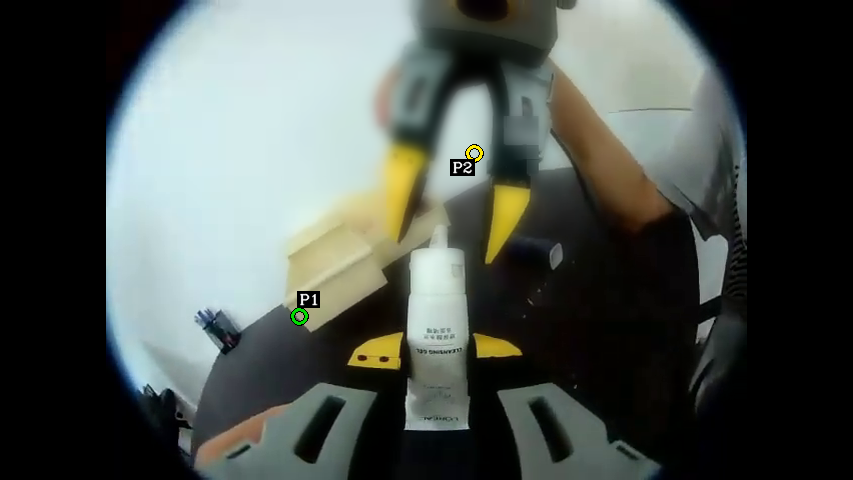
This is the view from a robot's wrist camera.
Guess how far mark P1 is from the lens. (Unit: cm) Depth: 20.5 cm.
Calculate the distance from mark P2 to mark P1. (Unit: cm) Straight line: 77.4 cm.
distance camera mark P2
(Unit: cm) Maybe 76.4 cm.
